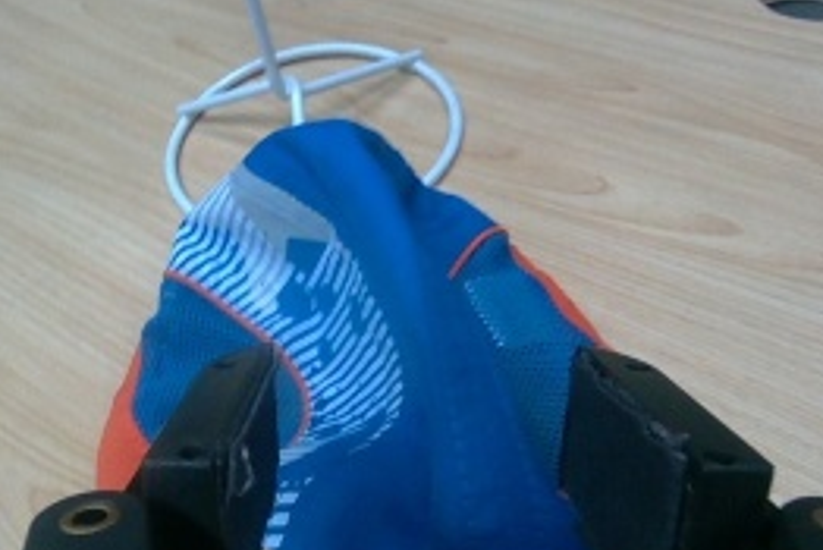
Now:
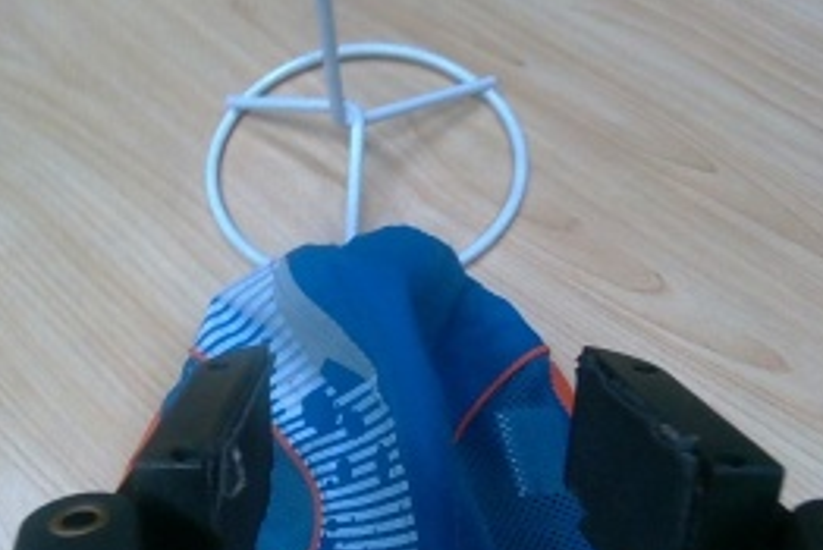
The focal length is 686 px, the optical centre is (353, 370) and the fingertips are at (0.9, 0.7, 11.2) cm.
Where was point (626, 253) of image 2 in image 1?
[566, 165]
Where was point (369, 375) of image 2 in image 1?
[327, 236]
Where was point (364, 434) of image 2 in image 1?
[338, 305]
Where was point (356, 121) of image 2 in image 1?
[295, 91]
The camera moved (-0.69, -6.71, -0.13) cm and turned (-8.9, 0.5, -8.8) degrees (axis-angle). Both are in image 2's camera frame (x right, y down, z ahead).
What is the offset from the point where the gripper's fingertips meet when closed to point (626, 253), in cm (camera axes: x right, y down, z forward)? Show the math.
Match in image 1: (566, 165)
Lens distortion: small
With the camera's turn undone = (566, 165) rotated by (8.9, -0.5, 8.8) degrees = (610, 81)
Shift in y = 81 − 253 = -172 px
Pixels from centre = 81 − 370 = -289 px
Depth = (focal length × move down − pixels from centre × move ahead) ÷ shift = (686 × (-6.71) − (-289) × (-0.13)) ÷ (-172) = (-4603.06 − 37.57) ÷ (-172) = -4640.63 ÷ (-172) = 27.0 cm
Right of the camera = (x − centre x) × depth ÷ focal length = (626 − 353) × 27.0 ÷ 686 = 10.7 cm
Down from the camera = (y − centre y) × depth ÷ focal length = (253 − 370) × 27.0 ÷ 686 = -4.6 cm
From the fingertips = (right, down, depth) − fingertips = (10.7, -4.6, 27.0) − (0.9, 0.7, 11.2) = (9.8, -5.3, 15.8) cm
Between the fingers? no
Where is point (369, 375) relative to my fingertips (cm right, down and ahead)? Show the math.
Match in image 1: (327, 236)
Lens distortion: small
With the camera's turn undone = (327, 236) rotated by (8.9, -0.5, 8.8) degrees = (350, 118)
Shift in y = 118 − 375 = -257 px
Pixels from centre = 118 − 370 = -252 px
Depth = (focal length × move down − pixels from centre × move ahead) ÷ shift = (686 × (-6.71) − (-252) × (-0.13)) ÷ (-257) = (-4603.06 − 32.76) ÷ (-257) = -4635.82 ÷ (-257) = 18.0 cm
Right of the camera = (x − centre x) × depth ÷ focal length = (369 − 353) × 18.0 ÷ 686 = 0.4 cm
Down from the camera = (y − centre y) × depth ÷ focal length = (375 − 370) × 18.0 ÷ 686 = 0.1 cm
From the fingertips = (right, down, depth) − fingertips = (0.4, 0.1, 18.0) − (0.9, 0.7, 11.2) = (-0.5, -0.6, 6.8) cm
Between the fingers? no
